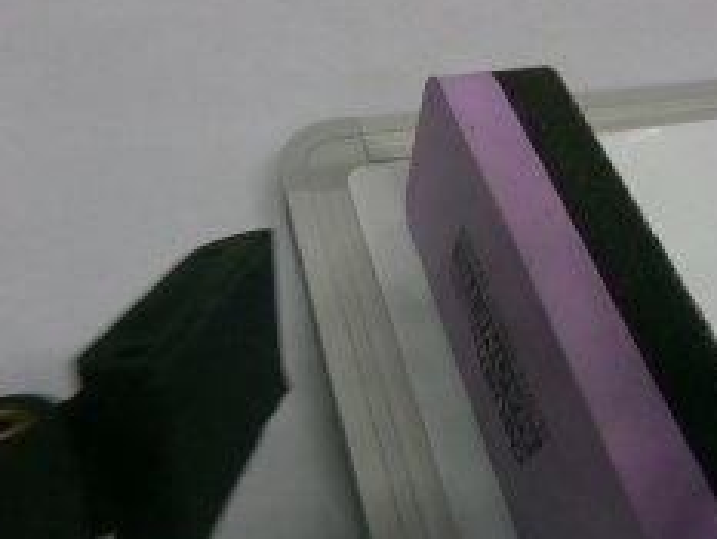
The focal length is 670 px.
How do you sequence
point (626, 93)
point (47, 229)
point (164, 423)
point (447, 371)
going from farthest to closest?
point (626, 93), point (47, 229), point (447, 371), point (164, 423)

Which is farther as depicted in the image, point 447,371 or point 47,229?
point 47,229

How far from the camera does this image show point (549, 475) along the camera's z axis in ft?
0.379

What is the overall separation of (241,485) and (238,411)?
7.2 centimetres

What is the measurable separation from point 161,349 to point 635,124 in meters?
0.180

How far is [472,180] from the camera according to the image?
0.418 feet

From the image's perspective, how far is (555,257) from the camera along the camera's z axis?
113 millimetres

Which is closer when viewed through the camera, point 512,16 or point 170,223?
point 170,223

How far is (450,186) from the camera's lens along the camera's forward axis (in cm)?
14.0

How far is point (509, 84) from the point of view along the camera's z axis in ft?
0.446

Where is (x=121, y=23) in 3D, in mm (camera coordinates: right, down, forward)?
(-78, -82, 233)

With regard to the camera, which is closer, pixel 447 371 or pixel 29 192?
pixel 447 371

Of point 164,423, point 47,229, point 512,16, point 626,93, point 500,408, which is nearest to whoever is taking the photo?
point 164,423

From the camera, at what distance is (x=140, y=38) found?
0.752 feet

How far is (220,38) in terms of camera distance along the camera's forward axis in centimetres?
23.1

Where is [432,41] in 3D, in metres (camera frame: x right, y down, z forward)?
(0.027, -0.082, 0.237)

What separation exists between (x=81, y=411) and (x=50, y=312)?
0.110 metres

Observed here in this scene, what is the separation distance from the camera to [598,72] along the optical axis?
9.12 inches

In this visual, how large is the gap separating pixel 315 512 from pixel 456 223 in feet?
0.225

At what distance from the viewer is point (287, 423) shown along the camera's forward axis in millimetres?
157

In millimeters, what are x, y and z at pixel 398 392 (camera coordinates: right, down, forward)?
(9, 27, 150)

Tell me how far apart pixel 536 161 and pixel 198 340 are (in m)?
0.076

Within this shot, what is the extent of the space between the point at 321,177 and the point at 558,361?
9.9cm
